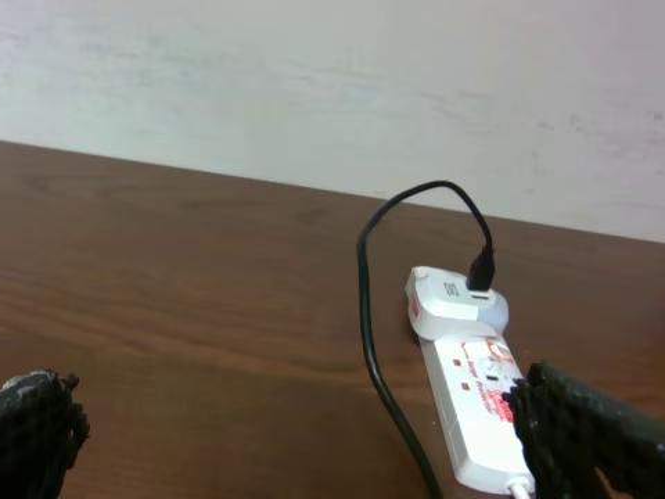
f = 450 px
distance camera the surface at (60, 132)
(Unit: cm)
~57.1 centimetres

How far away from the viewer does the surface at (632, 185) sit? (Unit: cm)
~65.1 centimetres

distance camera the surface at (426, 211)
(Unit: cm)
~63.2 centimetres

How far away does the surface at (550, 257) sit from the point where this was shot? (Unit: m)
~0.585 metres

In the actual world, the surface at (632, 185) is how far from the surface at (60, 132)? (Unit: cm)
~78.1 centimetres

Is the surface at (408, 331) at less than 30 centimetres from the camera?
no

